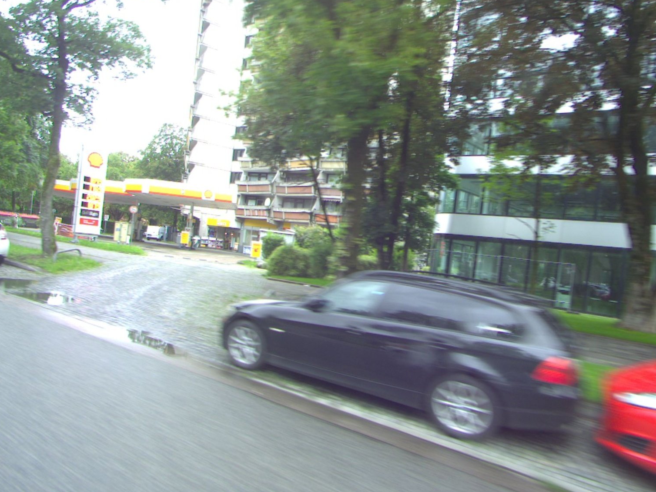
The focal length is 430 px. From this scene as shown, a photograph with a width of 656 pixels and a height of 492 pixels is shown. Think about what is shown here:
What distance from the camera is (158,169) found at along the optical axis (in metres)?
63.6

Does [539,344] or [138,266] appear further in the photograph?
[138,266]

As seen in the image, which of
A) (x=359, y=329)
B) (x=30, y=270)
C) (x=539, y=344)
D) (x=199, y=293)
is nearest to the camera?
(x=539, y=344)

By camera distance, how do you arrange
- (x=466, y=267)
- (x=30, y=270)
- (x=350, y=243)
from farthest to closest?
(x=466, y=267) > (x=30, y=270) > (x=350, y=243)

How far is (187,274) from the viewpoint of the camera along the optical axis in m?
14.6

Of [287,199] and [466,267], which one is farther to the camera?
[287,199]

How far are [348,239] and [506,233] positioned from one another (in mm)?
17816

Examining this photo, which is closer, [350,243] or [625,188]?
[350,243]

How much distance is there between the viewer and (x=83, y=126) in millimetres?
16439

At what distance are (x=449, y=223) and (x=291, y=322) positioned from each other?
21.7 m

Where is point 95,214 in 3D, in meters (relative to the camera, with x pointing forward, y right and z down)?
(24.76, -13.18, -1.69)

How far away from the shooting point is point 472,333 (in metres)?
3.91

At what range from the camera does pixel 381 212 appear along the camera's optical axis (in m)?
15.0

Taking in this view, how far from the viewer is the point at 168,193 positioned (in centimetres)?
3434

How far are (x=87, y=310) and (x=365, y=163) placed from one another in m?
5.77

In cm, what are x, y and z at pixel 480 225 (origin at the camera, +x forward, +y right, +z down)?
(2410, 862, -112)

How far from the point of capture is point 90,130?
16.5m

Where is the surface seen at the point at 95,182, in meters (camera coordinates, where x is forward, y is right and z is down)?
(24.64, -13.06, -3.43)

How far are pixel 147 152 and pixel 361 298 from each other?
2656 inches

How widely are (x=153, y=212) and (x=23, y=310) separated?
6043 centimetres

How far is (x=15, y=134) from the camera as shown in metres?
17.5

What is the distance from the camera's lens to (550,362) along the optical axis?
3.70 metres

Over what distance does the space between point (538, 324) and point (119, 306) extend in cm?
781
